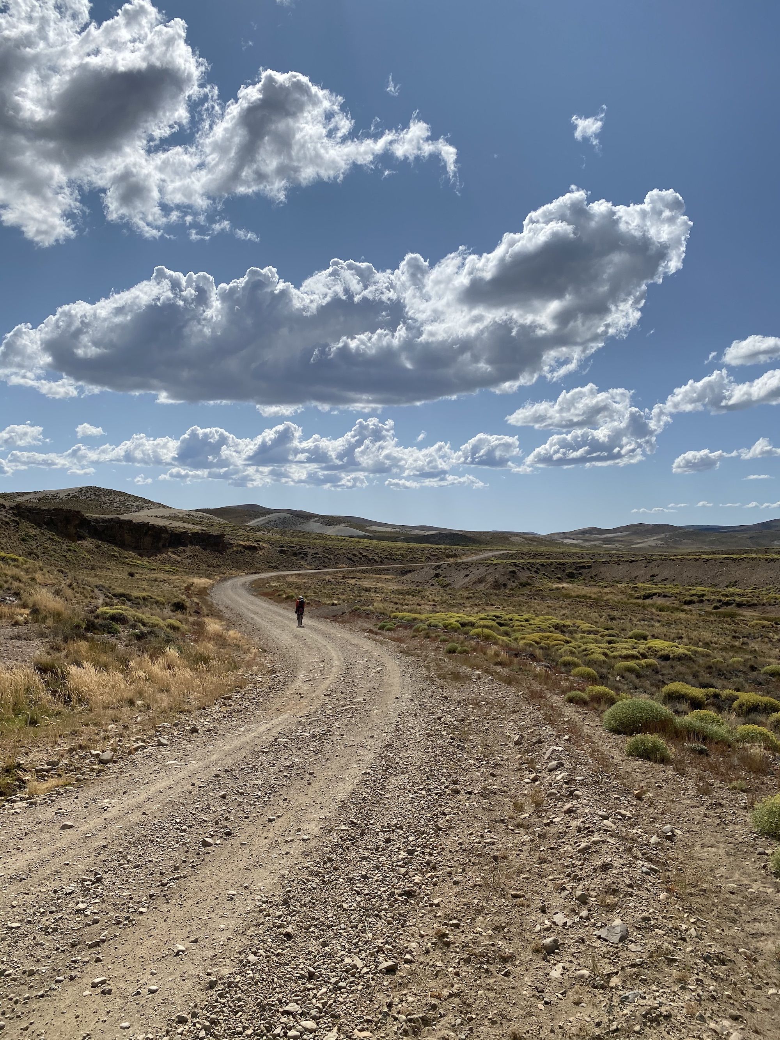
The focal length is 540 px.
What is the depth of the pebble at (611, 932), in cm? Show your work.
Edges: (599, 937), (625, 924)
Actual span ≈ 32.6 cm
Span in pixels = √((625 - 599)² + (937 - 924)²) = 29 px
Depth = focal length × actual span / span in pixels = 540 × 32.6 / 29 = 607.0 cm
